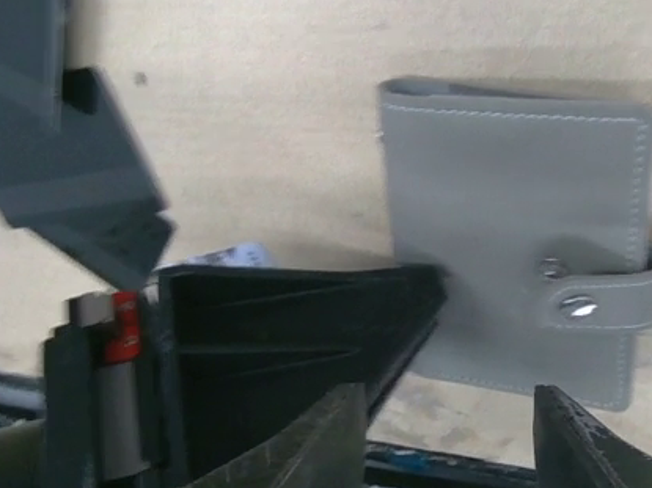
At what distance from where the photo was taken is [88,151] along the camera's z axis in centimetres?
26.7

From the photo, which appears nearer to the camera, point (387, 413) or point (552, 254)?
point (552, 254)

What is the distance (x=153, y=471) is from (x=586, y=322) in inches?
4.60

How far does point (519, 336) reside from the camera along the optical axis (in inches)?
8.19

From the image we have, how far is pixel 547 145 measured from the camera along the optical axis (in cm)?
17.0

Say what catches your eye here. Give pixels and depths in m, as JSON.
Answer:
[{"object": "holder", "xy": [517, 239], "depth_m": 0.190}]

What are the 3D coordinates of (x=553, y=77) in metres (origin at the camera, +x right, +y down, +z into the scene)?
(0.061, -0.045, 0.179)

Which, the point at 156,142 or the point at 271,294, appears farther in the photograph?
the point at 156,142

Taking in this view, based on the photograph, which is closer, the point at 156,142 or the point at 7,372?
the point at 156,142

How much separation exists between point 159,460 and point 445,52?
0.127 m

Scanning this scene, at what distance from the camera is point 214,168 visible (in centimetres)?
24.8

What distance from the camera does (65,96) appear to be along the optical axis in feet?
0.845

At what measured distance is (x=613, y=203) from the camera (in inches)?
6.68

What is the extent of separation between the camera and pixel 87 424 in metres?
0.155

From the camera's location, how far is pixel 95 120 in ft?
0.844

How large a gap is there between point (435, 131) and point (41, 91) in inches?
5.37

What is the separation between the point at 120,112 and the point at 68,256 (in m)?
0.081

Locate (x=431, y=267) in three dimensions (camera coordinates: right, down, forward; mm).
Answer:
(32, 7, 207)
